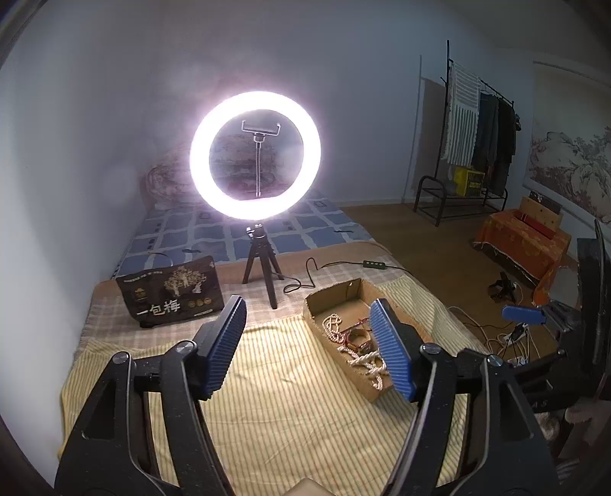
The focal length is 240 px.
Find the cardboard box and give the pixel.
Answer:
(403, 316)

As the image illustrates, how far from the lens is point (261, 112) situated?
0.382 m

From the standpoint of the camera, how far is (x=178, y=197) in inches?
42.36

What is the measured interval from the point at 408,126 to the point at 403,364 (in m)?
2.337

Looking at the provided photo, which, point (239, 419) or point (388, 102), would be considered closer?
point (239, 419)

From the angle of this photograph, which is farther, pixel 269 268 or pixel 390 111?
pixel 390 111

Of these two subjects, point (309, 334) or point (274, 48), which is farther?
point (274, 48)

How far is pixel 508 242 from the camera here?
1220mm

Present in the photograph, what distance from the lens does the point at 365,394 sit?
34.6cm

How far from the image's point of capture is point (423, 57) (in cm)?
155.4

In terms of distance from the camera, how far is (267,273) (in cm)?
54.7

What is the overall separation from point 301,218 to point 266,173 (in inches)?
13.91

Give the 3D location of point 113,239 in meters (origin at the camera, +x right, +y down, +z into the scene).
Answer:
(-0.717, -0.006, 0.662)

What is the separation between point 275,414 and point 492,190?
2.888 metres

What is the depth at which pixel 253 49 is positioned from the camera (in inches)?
47.57

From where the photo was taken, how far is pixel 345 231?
3.137 ft

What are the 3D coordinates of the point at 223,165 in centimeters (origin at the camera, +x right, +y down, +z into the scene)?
(-41.6, -38.4, 110.1)

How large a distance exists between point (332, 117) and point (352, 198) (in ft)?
2.497

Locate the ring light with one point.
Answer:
(254, 156)
